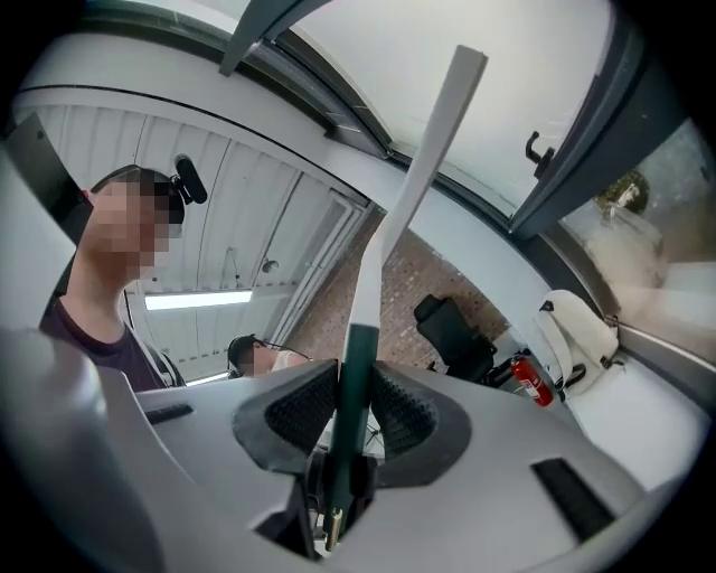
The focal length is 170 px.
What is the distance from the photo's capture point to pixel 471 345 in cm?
138.0

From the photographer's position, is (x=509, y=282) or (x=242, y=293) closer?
(x=509, y=282)

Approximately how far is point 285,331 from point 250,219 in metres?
2.178

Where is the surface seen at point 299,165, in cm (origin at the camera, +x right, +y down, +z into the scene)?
(-50.8, -105.8, 133.4)

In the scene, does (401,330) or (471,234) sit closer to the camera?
(471,234)

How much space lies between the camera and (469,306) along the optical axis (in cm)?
161.5

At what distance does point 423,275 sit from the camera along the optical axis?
1894mm

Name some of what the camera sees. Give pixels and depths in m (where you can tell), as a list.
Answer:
- handle (358, 369): 0.098 m
- white blade (432, 147)

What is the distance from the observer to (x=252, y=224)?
1647 mm

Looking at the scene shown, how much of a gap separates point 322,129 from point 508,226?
4.965 feet

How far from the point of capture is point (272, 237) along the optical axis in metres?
1.950

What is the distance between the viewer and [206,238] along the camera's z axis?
1.361 m

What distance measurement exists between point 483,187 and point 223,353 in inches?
168.59

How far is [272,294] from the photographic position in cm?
245.7

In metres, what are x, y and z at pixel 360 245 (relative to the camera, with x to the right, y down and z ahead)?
(0.086, -0.484, 2.325)

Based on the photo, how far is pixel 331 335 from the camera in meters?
2.714

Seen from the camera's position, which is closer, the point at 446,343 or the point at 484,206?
the point at 484,206

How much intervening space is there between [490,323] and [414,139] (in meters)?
1.838
